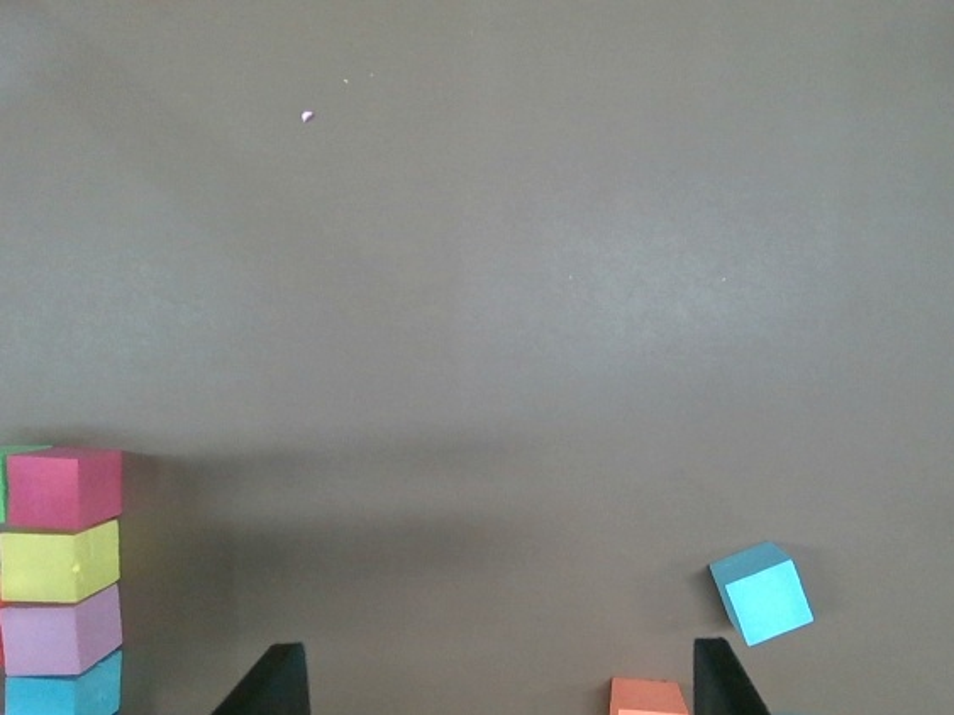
[request] How far is the blue block at (758, 583) from where the fingertips are in cm? Leave out the unit.
[reply] 44.8
